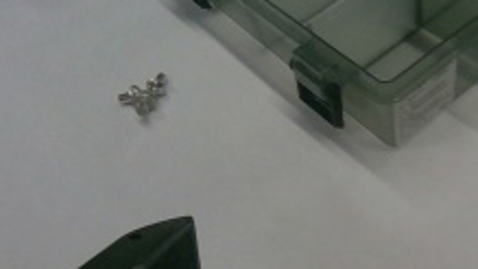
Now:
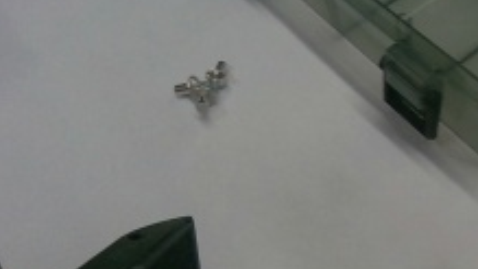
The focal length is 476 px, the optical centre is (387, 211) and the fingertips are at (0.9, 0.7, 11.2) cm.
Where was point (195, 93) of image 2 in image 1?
[136, 100]
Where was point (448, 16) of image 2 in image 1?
[347, 23]
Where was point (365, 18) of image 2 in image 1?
[280, 30]
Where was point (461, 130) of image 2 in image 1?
[364, 119]
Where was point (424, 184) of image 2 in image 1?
[334, 166]
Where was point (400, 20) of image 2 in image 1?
[302, 27]
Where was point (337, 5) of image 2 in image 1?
[259, 22]
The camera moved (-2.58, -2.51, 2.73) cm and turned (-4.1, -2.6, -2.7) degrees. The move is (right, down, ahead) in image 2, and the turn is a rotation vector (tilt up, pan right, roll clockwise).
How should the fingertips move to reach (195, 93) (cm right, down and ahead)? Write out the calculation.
In image 1: (136, 100)
Lens distortion: small
Without the rotation = (136, 100) rotated by (4.1, 2.6, 2.7) degrees = (165, 55)
Shift in y = 55 - 93 = -38 px
Pixels from centre = 55 - 211 = -156 px
Depth = (focal length · move down - pixels from centre · move ahead) / shift = (476 · (-2.51) - (-156) · 2.73) / (-38) = (-1194.76 - (-425.88)) / (-38) = -768.88 / (-38) = 20.2 cm
Right of the camera = (x - centre x) · depth / focal length = (195 - 387) · 20.2 / 476 = -8.1 cm
Down from the camera = (y - centre y) · depth / focal length = (93 - 211) · 20.2 / 476 = -5.0 cm
Offset = (right, down, depth) - fingertips = (-8.1, -5.0, 20.2) - (0.9, 0.7, 11.2) = (-9.0, -5.7, 9.0) cm
Between the fingers? no
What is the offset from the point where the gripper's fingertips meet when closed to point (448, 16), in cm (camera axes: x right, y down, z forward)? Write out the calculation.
In image 1: (347, 23)
Lens distortion: small
Without the rotation = (347, 23) rotated by (4.1, 2.6, 2.7) degrees = (378, -18)
Shift in x = 378 - 448 = -70 px
Pixels from centre = 378 - 387 = -9 px
Depth = (focal length · move right - pixels from centre · move ahead) / shift = (476 · (-2.58) - (-9) · 2.73) / (-70) = (-1228.08 - (-24.57)) / (-70) = -1203.51 / (-70) = 17.2 cm
Right of the camera = (x - centre x) · depth / focal length = (448 - 387) · 17.2 / 476 = 2.2 cm
Down from the camera = (y - centre y) · depth / focal length = (16 - 211) · 17.2 / 476 = -7.0 cm
Offset = (right, down, depth) - fingertips = (2.2, -7.0, 17.2) - (0.9, 0.7, 11.2) = (1.3, -7.7, 6.0) cm
Between the fingers? no
